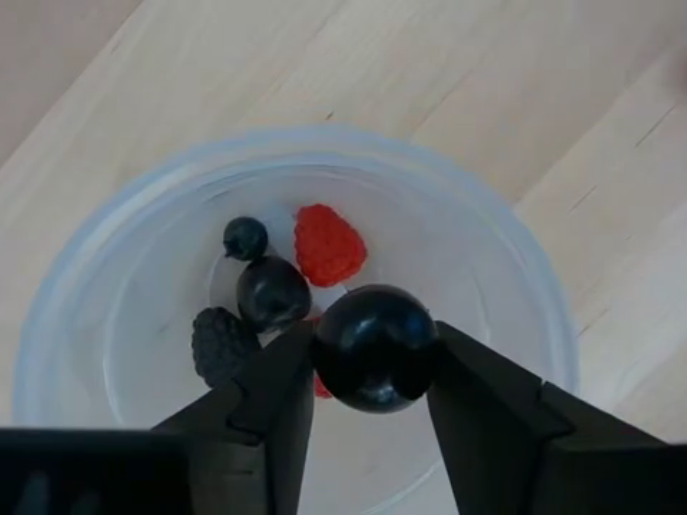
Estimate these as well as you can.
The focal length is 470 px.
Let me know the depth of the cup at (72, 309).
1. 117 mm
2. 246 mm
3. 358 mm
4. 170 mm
4
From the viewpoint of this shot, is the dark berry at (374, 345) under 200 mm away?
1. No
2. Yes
2
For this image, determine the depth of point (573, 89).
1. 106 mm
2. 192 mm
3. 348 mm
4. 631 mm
2
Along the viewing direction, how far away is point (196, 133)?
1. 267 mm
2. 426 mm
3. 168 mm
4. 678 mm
3
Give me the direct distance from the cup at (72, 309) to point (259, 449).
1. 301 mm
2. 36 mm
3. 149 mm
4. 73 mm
3
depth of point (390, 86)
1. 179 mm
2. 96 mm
1
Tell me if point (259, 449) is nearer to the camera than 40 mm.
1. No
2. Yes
1
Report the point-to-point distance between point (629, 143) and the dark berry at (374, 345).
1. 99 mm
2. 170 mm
2
